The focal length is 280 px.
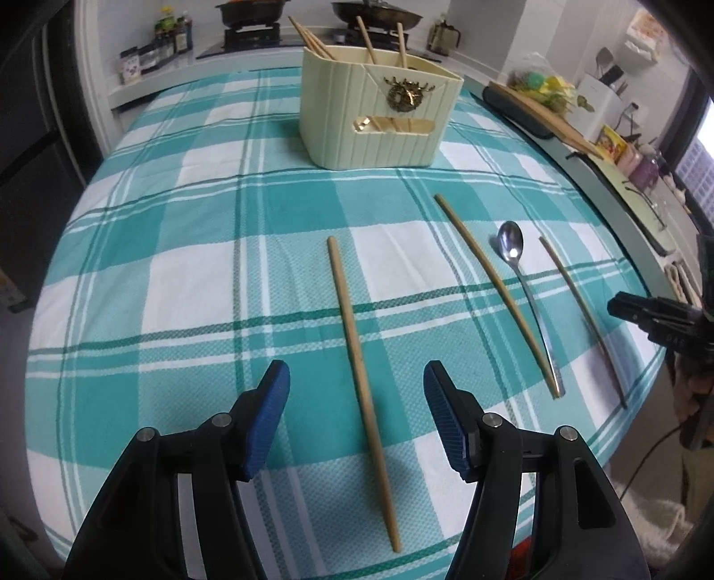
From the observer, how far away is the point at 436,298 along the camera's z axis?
0.673 ft

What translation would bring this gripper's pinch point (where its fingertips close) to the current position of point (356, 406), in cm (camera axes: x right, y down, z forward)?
(0.2, 3.3, 2.7)

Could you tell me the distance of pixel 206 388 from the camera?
0.484 feet

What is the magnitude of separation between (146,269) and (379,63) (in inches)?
14.16

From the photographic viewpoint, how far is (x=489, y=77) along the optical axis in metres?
0.69

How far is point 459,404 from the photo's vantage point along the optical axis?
8.5 cm

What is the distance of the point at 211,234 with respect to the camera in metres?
0.21

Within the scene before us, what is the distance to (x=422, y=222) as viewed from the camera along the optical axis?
9.77 inches

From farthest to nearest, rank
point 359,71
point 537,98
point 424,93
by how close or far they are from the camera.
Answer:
point 537,98
point 424,93
point 359,71

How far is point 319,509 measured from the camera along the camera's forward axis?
0.395 feet

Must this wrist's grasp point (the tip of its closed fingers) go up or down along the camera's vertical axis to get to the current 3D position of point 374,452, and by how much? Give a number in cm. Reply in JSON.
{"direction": "down", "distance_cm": 5.7}

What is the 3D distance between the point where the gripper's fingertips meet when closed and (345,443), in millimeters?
53

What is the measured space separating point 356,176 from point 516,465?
0.28 meters

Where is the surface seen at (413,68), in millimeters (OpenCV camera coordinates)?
(79, -306, 271)

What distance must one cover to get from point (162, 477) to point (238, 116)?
453mm

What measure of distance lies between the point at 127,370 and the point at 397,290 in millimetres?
211

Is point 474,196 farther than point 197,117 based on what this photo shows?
No

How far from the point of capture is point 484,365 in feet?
0.59

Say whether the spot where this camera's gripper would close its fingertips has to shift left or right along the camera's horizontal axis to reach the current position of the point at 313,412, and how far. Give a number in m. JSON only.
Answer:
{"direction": "left", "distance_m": 0.024}

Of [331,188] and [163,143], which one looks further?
[163,143]

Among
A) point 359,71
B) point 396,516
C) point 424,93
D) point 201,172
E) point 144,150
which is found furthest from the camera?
point 144,150

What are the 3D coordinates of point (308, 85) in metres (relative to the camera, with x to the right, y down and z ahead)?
(-0.050, -0.226, 0.230)

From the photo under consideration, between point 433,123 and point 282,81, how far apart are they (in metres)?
0.41

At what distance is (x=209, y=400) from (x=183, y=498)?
69 millimetres

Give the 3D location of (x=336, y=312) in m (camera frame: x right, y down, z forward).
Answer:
(-0.012, 0.012, 0.189)

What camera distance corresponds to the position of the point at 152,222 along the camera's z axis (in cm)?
20.8

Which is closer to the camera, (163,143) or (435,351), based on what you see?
(435,351)
